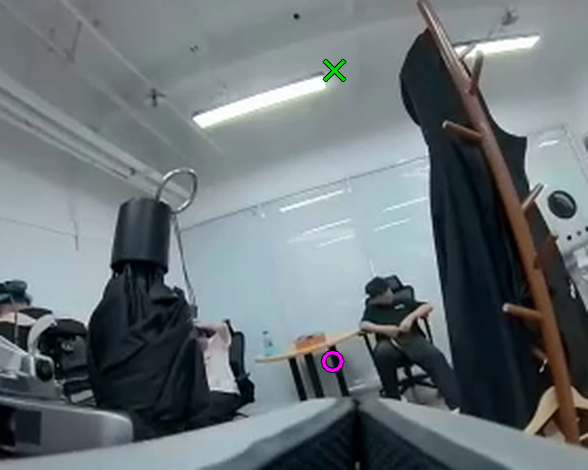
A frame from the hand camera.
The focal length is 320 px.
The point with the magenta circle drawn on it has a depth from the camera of 300 centimetres.
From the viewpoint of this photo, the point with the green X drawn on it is 360 centimetres away.
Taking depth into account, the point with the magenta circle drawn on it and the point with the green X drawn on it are 332 centimetres apart.
